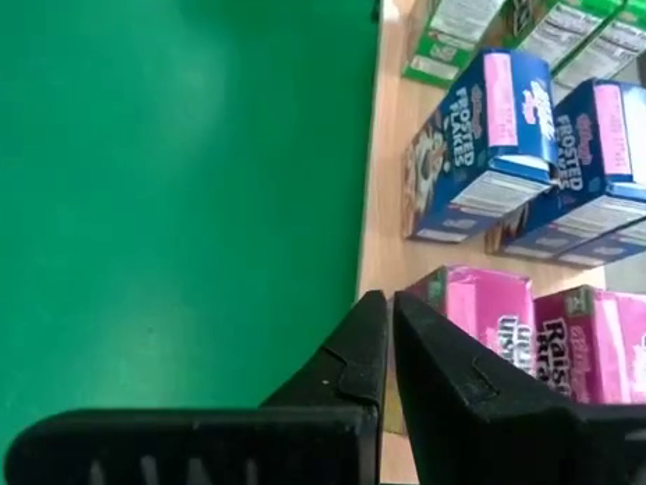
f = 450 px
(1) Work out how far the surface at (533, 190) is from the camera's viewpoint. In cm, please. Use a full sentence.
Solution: Looking through the camera, the surface at (533, 190) is about 22.5 centimeters away.
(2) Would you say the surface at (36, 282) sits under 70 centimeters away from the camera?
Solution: yep
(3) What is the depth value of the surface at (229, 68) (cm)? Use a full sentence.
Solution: The surface at (229, 68) appears at a camera distance of 38.8 centimeters.
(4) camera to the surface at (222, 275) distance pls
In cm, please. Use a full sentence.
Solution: The range from the camera to the surface at (222, 275) is 33.4 centimeters.
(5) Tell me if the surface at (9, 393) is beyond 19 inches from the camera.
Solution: nope
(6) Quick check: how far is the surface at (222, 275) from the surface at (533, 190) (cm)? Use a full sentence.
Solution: Measured point to point, the surface at (222, 275) and the surface at (533, 190) are 21.7 centimeters apart.
